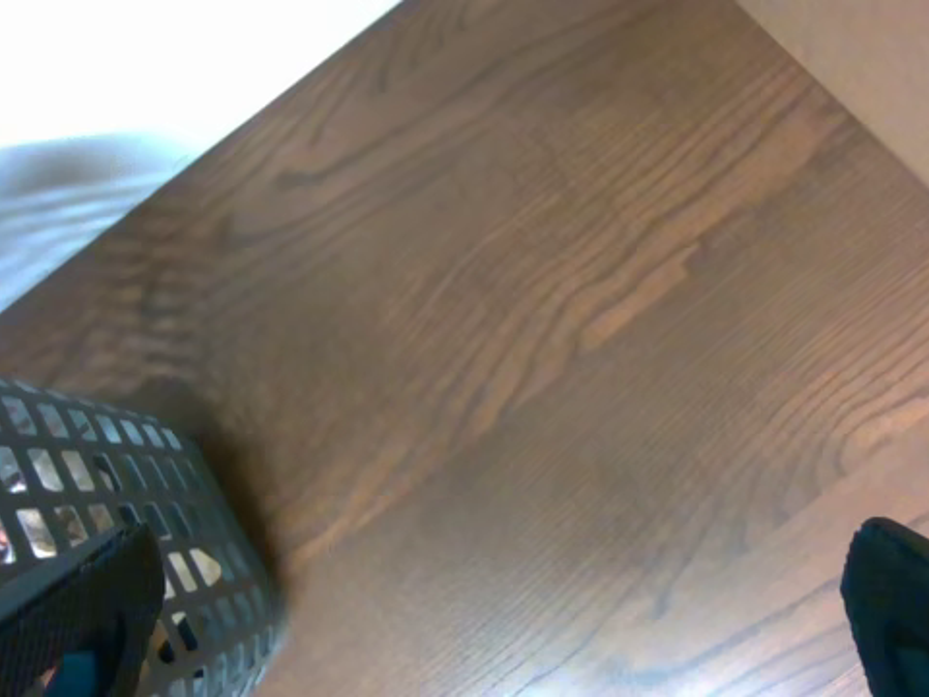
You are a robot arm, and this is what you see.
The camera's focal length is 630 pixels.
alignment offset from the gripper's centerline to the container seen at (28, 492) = 23.2cm to the left; 11.8cm down
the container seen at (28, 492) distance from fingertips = 31.1cm
